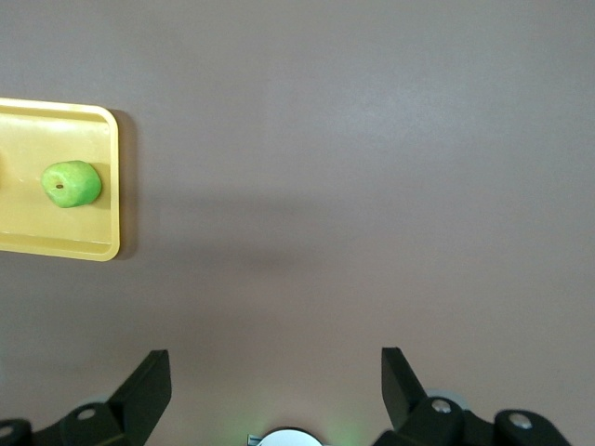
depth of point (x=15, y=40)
Looks like 0.592 m.
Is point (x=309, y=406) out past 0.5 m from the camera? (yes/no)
Yes
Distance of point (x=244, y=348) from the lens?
Estimated at 0.675 m.
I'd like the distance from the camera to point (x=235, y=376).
Estimated at 0.689 m.
